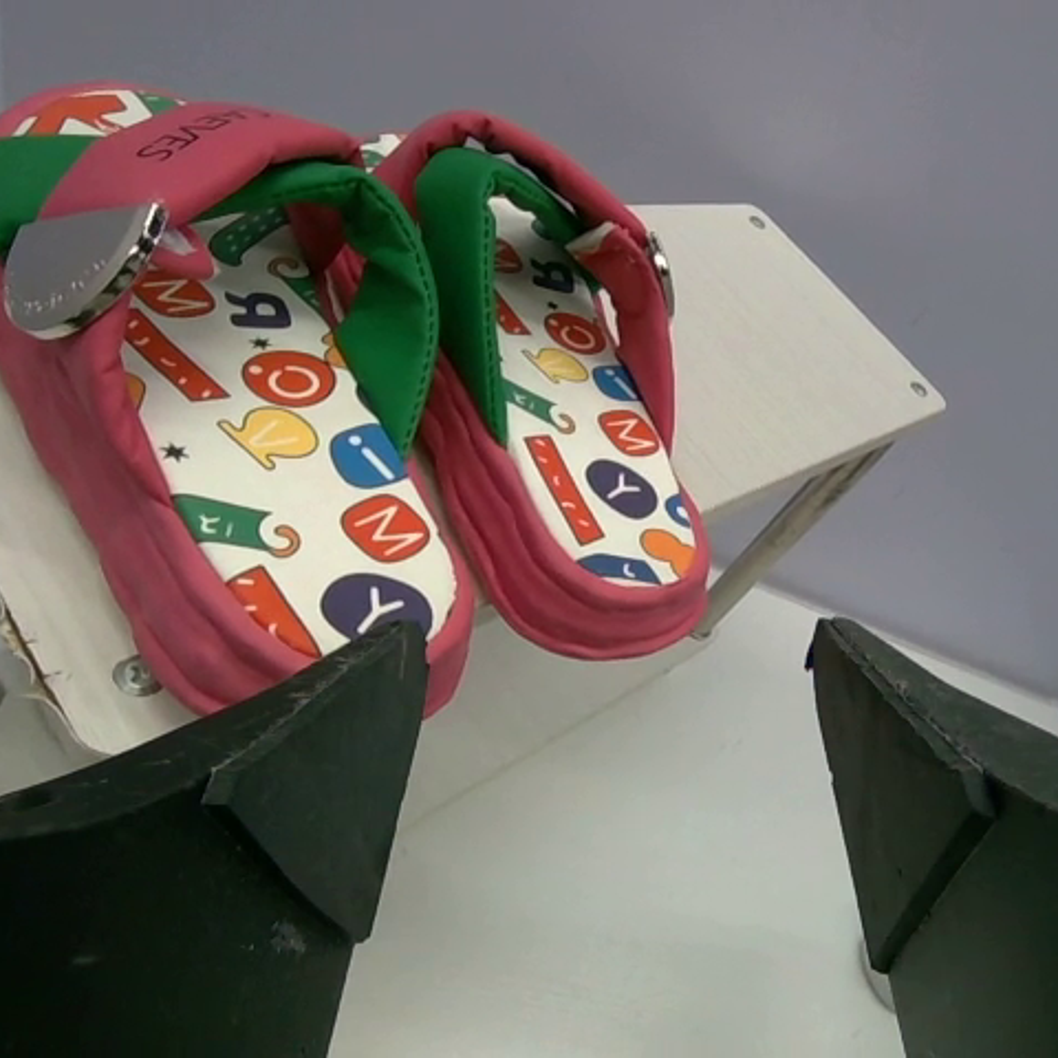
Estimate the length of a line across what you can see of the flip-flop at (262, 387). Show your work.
Physical size ≈ 10.8 cm
Edges: (65, 491), (433, 299)
Apparent size = √((433 - 65)² + (491 - 299)²) = 415 px
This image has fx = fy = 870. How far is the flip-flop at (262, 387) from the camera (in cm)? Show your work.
Distance = focal length · physical size / apparent size = 870 · 10.8 / 415 = 22.6 cm
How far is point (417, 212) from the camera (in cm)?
27.2
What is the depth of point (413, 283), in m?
0.25
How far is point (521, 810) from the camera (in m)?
0.61
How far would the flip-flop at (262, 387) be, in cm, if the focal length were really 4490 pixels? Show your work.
Distance = focal length · physical size / apparent size = 4490 · 10.8 / 415 = 116.8 cm
